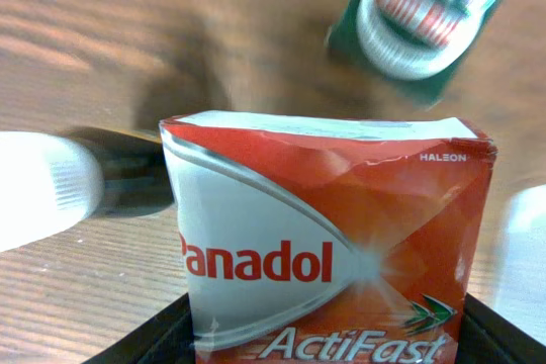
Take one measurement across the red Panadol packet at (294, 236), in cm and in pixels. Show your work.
Real size ≈ 5.9 cm
Opposite edges: (180, 236), (475, 238)
Size in the image = √((475 − 180)² + (238 − 236)²) = 295 px
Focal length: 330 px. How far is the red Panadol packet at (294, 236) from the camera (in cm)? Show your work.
Distance from the camera = focal length × real size ÷ size in the image = 330 × 5.9 ÷ 295 = 6.6 cm
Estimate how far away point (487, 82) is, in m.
0.184
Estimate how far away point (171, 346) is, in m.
0.068
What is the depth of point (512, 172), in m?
0.191
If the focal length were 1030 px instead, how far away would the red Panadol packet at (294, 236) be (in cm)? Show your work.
Distance from the camera = focal length × real size ÷ size in the image = 1030 × 5.9 ÷ 295 = 20.6 cm
